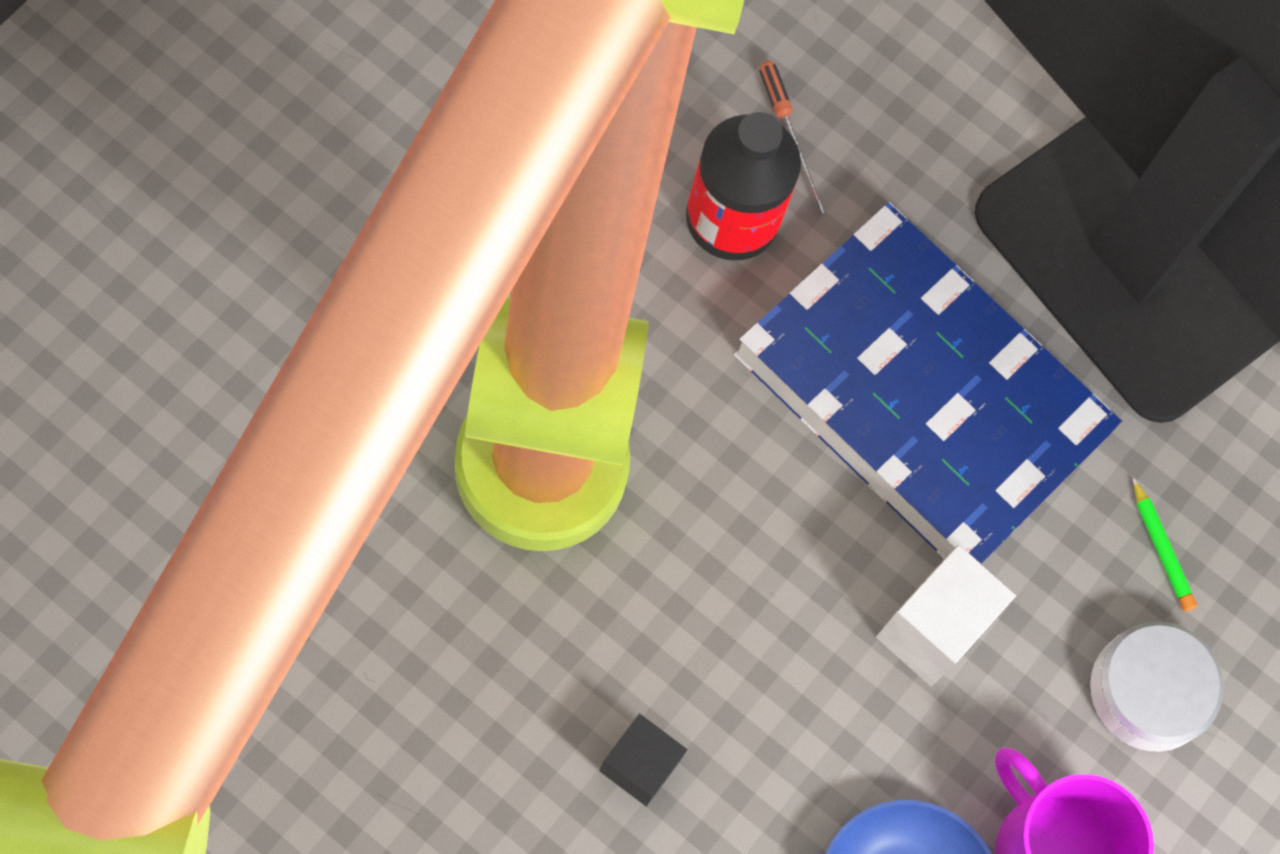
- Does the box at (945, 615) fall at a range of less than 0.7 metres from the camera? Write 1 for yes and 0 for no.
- 0
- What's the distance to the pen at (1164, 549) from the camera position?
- 1.60 metres
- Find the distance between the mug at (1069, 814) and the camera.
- 1.54 metres
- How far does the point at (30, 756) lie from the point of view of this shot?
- 1.49 metres
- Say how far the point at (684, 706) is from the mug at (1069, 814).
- 0.27 metres
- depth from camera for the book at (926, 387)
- 1.60 metres
